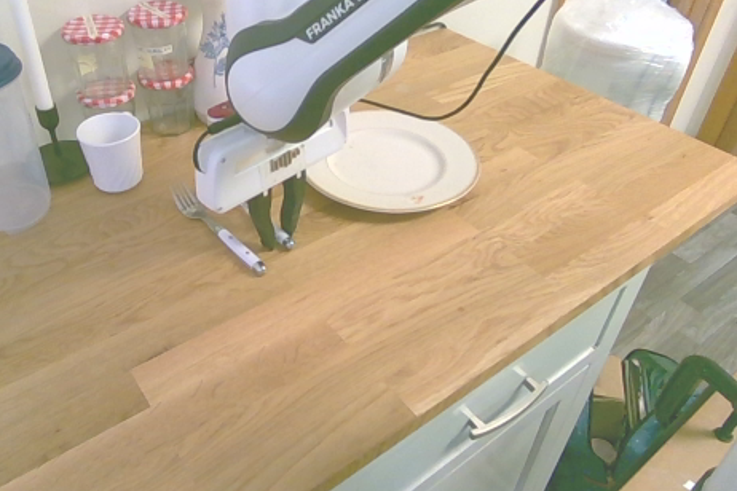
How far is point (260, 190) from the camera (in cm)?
68.3
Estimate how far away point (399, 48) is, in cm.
54.4
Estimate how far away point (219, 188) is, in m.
0.635
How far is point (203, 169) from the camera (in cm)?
63.1
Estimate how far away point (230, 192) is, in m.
0.648
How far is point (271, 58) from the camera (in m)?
0.464
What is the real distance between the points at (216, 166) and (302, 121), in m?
0.164
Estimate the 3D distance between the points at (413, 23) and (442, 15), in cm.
2.1
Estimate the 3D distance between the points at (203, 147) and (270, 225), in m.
0.153
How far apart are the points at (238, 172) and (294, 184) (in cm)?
10.2
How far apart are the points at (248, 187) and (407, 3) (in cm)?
31.2
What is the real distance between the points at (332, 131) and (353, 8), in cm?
30.8
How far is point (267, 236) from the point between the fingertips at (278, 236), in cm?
3.6
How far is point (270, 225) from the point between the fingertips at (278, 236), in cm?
4.3
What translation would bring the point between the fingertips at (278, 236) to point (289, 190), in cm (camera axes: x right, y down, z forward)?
1.3, -5.6, -2.7
